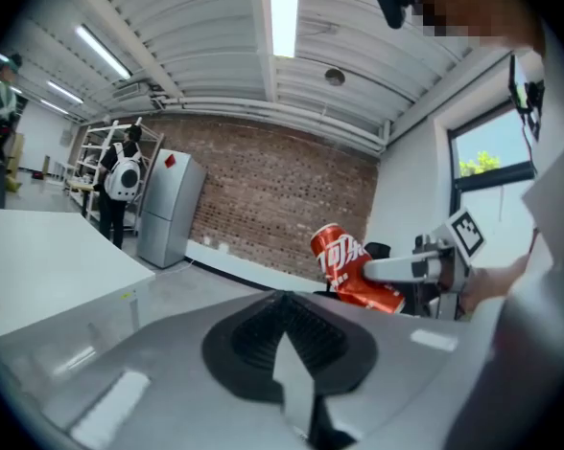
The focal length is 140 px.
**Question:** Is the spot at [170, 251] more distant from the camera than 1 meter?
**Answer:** yes

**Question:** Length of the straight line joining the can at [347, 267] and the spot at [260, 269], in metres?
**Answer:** 1.89 meters

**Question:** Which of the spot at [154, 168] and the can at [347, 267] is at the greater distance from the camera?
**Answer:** the spot at [154, 168]

